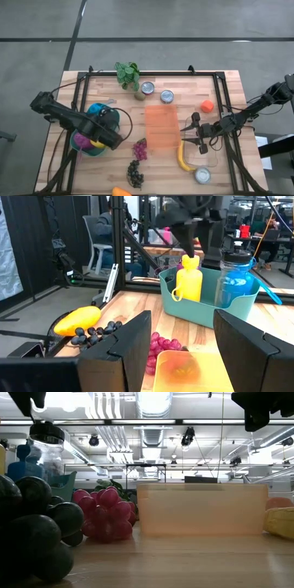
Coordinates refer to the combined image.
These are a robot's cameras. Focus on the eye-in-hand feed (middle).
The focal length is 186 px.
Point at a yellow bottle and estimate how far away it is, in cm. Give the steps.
Position in the image: (187, 282)
Edge pixels: (176, 276), (202, 279)
Size in the image = sqrt((202 - 176)^2 + (279 - 276)^2) = 26 px
Physical size ≈ 7.1 cm
Depth = focal length * physical size / size in the image = 186 * 7.1 / 26 = 50.8 cm
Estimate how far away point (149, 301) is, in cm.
65.0
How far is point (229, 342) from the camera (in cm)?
8.5
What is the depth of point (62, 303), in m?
2.401
